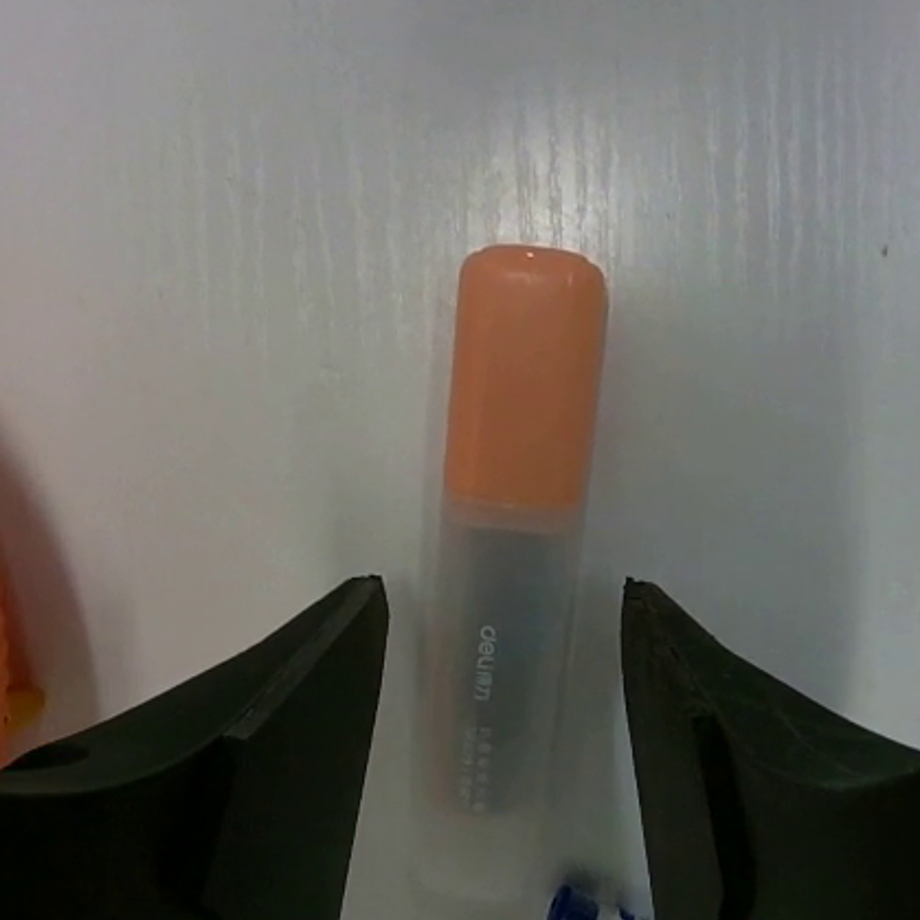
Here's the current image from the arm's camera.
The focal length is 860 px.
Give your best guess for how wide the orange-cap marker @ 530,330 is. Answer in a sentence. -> The real-world width of the orange-cap marker @ 530,330 is close to 2.5 cm.
